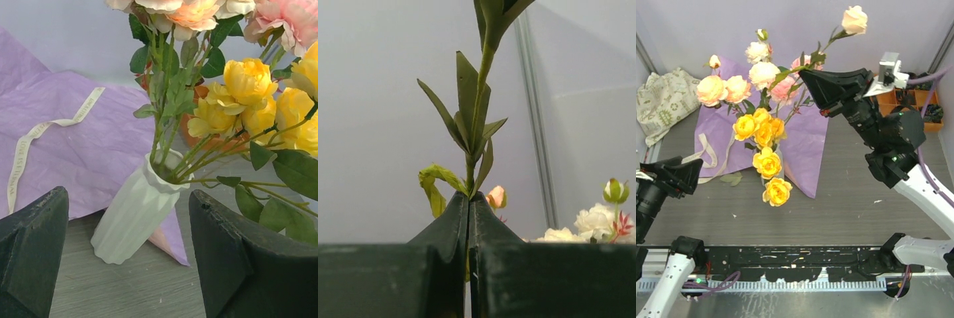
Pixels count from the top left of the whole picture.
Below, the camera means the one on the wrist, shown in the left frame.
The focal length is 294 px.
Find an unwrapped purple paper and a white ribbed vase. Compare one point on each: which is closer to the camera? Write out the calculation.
Unwrapped purple paper: pixel (14, 108), depth ≈ 66.6 cm
White ribbed vase: pixel (135, 213), depth ≈ 40.8 cm
Depths: 40.8 < 66.6
Answer: white ribbed vase
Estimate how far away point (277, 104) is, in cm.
23.4
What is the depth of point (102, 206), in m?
0.547
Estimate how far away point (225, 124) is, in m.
0.240
